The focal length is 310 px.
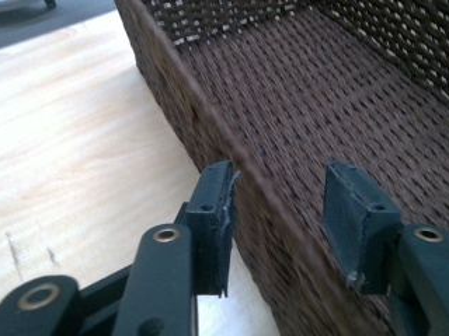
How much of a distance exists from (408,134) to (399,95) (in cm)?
5.3

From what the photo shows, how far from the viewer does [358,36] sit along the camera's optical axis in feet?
1.123

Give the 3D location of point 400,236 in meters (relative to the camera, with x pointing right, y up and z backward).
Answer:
(0.041, -0.016, -0.068)

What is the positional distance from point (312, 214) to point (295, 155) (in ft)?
0.184

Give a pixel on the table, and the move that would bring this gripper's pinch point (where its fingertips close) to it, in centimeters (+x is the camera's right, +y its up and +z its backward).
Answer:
(41, 140), offset (-18.6, 3.3, -17.9)

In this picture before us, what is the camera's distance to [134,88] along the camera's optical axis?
0.331 meters

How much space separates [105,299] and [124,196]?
0.191 meters

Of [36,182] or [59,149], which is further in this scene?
[59,149]

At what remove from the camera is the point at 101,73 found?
35.0 cm

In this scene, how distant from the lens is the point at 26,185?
26.1cm

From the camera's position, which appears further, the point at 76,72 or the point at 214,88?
the point at 76,72

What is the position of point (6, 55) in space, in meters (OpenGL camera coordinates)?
(-0.257, 0.134, -0.379)

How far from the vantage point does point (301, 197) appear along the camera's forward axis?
229mm

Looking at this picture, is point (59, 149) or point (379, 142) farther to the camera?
point (59, 149)

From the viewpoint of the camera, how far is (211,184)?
89 mm

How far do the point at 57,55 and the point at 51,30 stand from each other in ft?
4.590

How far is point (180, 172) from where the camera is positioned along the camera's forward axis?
26.1 centimetres

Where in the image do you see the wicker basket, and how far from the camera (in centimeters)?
[385,105], 28.1 centimeters

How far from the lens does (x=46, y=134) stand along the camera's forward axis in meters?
0.295
